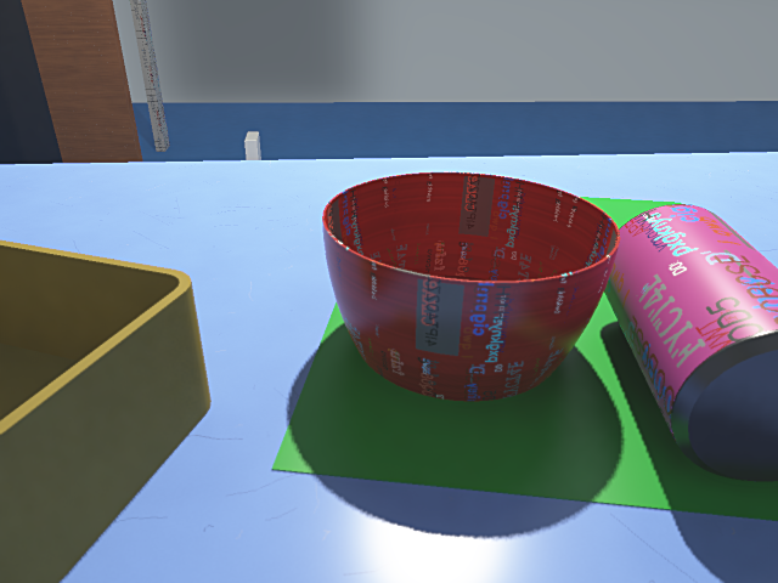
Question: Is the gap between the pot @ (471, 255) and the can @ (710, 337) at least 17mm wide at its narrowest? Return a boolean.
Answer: False

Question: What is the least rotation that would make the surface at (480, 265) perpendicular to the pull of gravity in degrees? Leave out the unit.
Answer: 70

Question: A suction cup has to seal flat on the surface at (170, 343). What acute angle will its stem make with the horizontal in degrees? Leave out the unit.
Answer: 0

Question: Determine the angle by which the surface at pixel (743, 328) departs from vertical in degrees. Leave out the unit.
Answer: 60

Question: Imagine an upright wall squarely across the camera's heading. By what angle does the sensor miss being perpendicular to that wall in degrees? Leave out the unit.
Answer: 61

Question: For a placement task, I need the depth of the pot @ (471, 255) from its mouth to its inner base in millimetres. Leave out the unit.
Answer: 58

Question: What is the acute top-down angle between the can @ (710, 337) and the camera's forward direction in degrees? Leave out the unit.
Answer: 5

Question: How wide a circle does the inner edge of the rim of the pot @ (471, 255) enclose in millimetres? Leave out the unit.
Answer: 129

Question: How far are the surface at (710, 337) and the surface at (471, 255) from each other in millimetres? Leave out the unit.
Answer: 155

